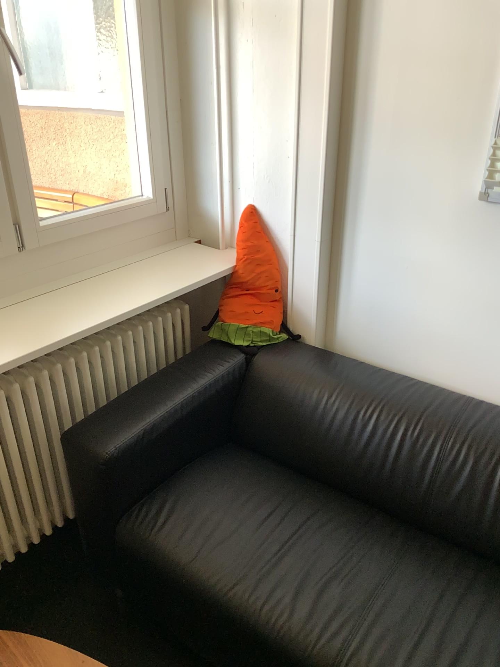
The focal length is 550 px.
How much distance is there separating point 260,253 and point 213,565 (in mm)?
1039

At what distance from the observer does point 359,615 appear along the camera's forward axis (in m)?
1.28

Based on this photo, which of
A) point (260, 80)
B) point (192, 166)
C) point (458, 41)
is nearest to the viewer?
point (458, 41)

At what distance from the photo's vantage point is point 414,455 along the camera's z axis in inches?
62.2

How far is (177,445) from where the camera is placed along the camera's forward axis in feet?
5.80

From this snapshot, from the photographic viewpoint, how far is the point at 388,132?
5.31 feet

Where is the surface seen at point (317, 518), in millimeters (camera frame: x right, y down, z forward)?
(197, 551, 1583)

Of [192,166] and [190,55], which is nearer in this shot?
[190,55]

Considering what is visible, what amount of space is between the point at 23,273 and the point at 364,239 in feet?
3.60

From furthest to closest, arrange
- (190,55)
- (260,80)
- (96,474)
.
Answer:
(190,55), (260,80), (96,474)

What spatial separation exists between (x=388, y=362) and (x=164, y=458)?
32.3 inches

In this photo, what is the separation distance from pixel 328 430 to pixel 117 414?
703mm

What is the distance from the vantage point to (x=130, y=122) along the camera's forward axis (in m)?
2.02

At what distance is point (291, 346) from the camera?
2027 mm

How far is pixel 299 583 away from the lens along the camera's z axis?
1.35 meters

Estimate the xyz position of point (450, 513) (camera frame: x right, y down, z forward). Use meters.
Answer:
(0.56, 0.52, 1.52)

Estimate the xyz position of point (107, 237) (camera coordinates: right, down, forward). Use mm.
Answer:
(-507, -318, 1969)

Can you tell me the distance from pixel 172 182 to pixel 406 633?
1.71m

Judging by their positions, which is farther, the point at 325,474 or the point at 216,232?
the point at 216,232

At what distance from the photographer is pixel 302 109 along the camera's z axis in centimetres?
169

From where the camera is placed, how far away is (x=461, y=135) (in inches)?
58.4

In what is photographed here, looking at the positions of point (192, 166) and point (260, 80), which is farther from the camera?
point (192, 166)

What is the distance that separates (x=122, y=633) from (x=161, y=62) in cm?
192
